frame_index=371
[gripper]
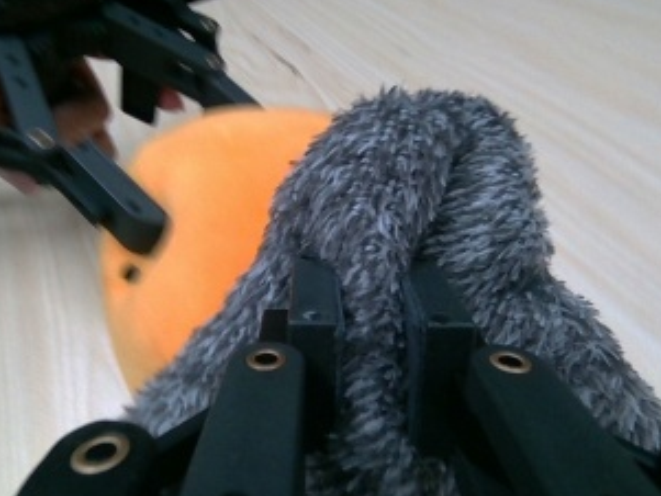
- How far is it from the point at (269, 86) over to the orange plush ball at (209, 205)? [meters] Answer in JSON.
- {"value_m": 0.263}
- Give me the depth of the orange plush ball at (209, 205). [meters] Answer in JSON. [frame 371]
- {"value_m": 0.127}
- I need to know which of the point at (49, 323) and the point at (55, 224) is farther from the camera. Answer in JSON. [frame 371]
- {"value": "point at (55, 224)"}
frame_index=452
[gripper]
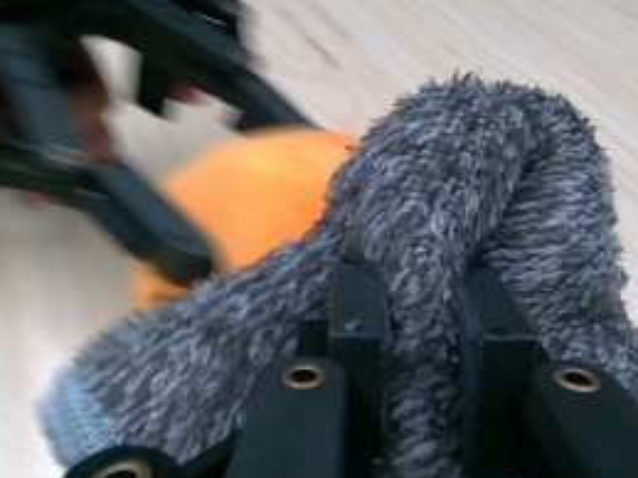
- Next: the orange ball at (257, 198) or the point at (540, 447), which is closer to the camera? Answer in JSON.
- {"value": "point at (540, 447)"}
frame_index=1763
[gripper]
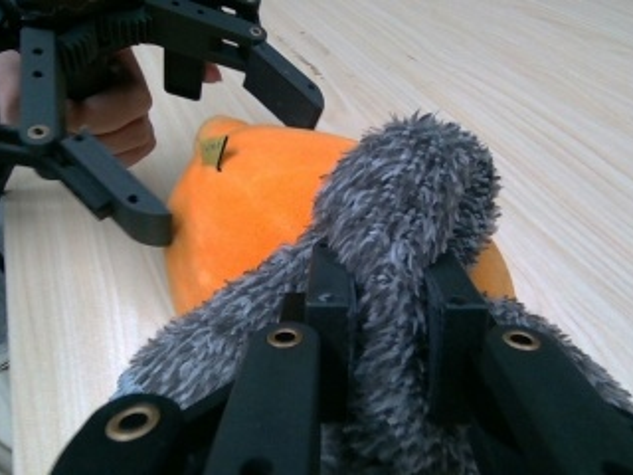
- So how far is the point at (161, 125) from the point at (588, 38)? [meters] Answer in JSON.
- {"value_m": 0.380}
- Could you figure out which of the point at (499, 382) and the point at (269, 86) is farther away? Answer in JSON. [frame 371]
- {"value": "point at (269, 86)"}
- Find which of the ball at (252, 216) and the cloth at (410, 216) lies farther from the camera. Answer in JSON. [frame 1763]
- {"value": "ball"}
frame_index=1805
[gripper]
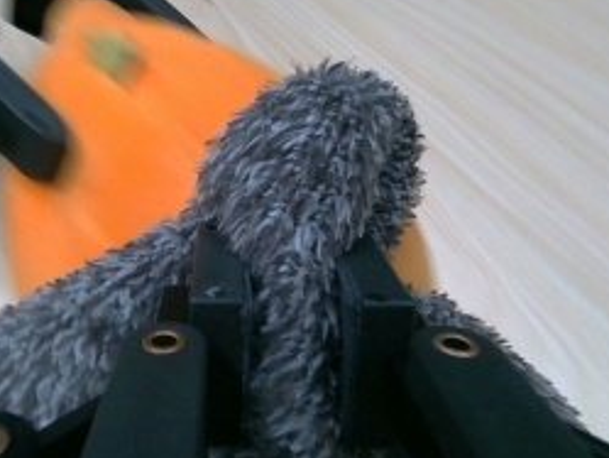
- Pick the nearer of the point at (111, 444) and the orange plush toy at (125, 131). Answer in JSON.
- {"value": "point at (111, 444)"}
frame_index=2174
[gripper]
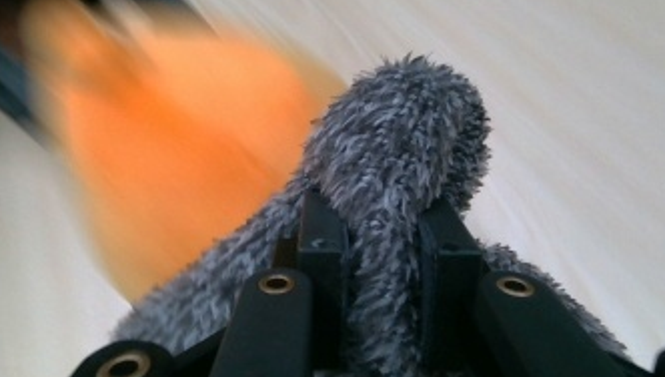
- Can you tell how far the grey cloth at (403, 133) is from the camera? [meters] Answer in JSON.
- {"value_m": 0.089}
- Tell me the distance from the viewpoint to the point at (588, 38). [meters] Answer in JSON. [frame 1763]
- {"value_m": 0.372}
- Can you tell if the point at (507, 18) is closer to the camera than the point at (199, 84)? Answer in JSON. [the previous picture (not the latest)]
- {"value": false}
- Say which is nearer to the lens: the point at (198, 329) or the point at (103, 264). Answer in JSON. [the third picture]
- {"value": "point at (198, 329)"}
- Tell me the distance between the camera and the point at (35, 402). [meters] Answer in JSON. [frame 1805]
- {"value_m": 0.078}
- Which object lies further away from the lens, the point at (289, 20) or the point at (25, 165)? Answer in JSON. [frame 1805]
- {"value": "point at (289, 20)"}
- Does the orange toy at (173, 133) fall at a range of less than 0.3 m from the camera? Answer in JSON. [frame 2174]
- {"value": true}
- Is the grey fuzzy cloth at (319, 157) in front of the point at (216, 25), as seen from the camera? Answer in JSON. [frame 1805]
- {"value": true}
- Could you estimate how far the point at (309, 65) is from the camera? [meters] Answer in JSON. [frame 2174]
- {"value_m": 0.296}
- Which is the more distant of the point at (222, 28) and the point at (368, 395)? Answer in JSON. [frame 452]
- {"value": "point at (222, 28)"}
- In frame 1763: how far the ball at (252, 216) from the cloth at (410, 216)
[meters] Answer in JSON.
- {"value_m": 0.048}
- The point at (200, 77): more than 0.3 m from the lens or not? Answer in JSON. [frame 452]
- {"value": false}
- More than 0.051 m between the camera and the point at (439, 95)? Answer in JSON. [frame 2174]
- {"value": true}
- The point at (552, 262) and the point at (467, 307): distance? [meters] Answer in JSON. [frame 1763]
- {"value_m": 0.190}
